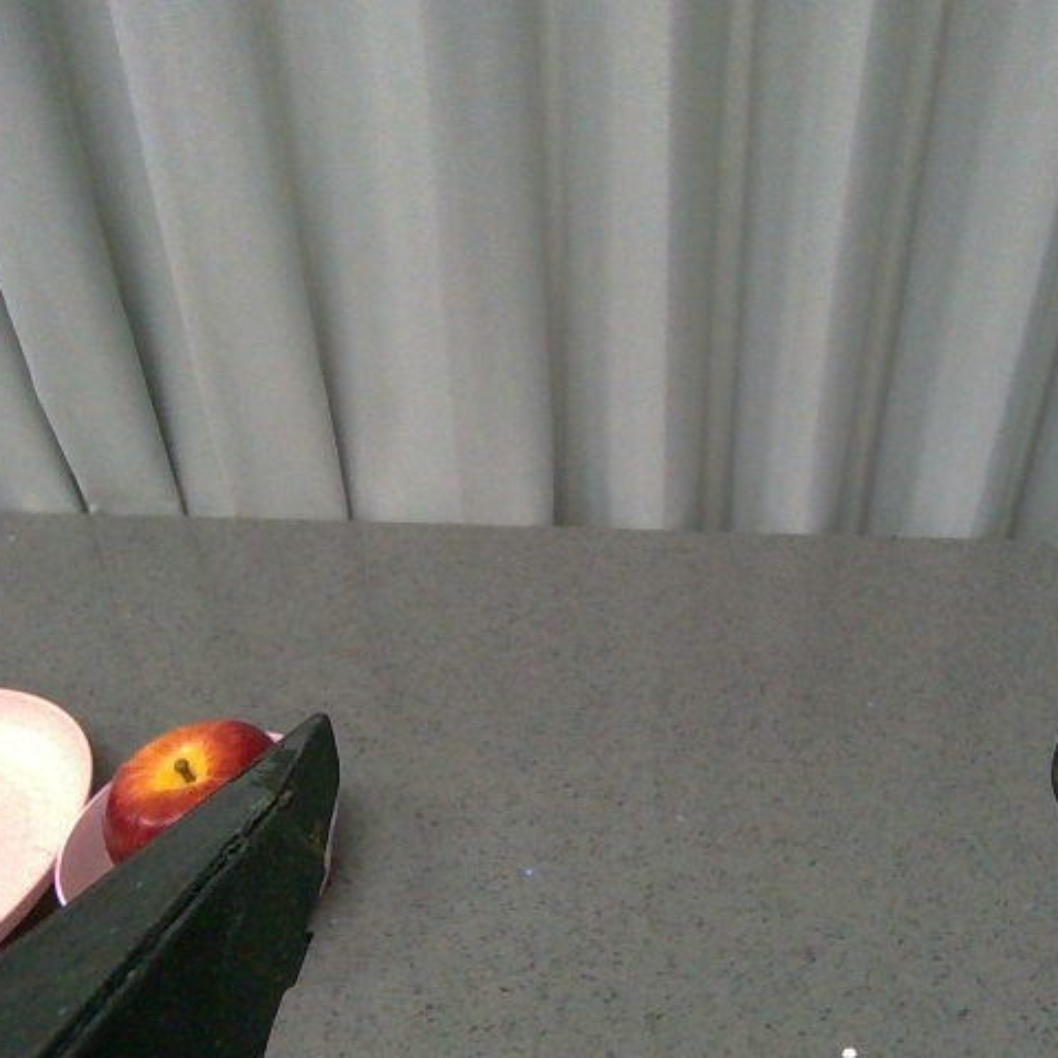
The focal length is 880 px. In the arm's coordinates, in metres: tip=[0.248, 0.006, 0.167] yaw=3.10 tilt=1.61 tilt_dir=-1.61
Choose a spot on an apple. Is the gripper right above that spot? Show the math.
Apple: at (179, 770)
Going straight down, the gripper lands: below the picture
Offset right in the picture ≈ -0.190 m
Offset up in the picture ≈ 0.197 m
Picture right, in the arm's axes = (cos(yaw), sin(yaw)) = (cos(3.10), sin(3.10)) = (-0.999, 0.042)
Picture up, in the arm's axes = (-sin(yaw), cos(yaw)) = (-0.042, -0.999)
Move = offset right × picture right + offset up × picture up = -0.190 × (-0.999, 0.042) + 0.197 × (-0.042, -0.999) = (0.182, -0.205) m
Target = tip + move = (0.248, 0.006) + (0.182, -0.205) = (0.430, -0.199) m
Distance to move = √(0.182² + (-0.205)²) = 0.274 m
Lined up (within 0.02 m)? 0.274 ≥ 0.02, so no
